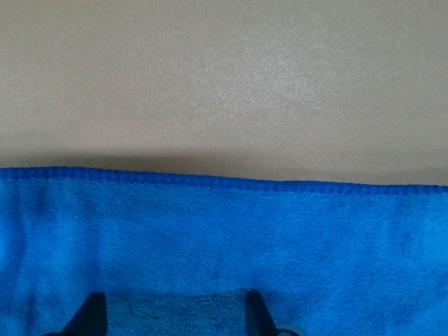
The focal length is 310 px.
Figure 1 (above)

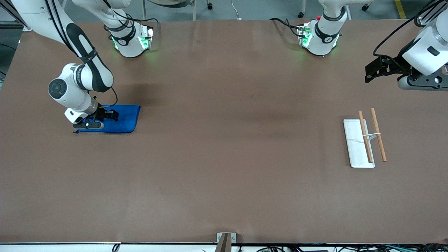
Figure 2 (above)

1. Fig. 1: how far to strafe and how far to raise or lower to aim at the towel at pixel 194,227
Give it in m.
0.010 m to the right and 0.044 m up.
